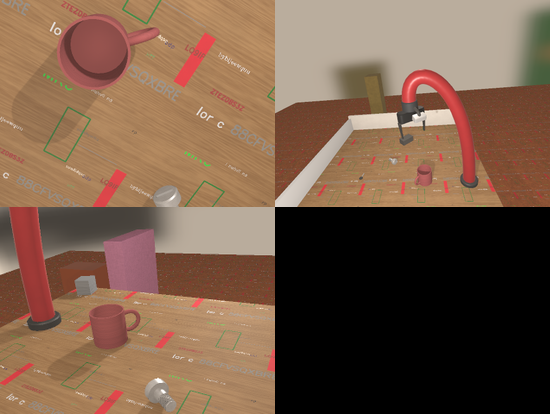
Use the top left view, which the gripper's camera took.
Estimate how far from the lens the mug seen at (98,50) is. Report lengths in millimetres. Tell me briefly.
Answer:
Around 399 millimeters.
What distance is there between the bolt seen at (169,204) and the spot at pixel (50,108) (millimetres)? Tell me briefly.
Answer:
I get 209 millimeters.
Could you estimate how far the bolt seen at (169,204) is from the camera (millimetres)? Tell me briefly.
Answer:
Roughly 434 millimeters from the viewpoint.
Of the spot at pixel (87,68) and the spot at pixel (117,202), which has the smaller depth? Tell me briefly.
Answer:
The spot at pixel (87,68) is closest.
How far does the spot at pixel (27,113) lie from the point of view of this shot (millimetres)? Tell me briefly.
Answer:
425 millimeters.
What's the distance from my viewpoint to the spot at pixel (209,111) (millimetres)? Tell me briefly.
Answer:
Estimated at 436 millimeters.
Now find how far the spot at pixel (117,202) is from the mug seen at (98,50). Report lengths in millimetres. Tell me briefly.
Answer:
232 millimeters
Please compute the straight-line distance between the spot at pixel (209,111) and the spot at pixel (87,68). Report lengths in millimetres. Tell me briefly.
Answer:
It comes to 176 millimeters.
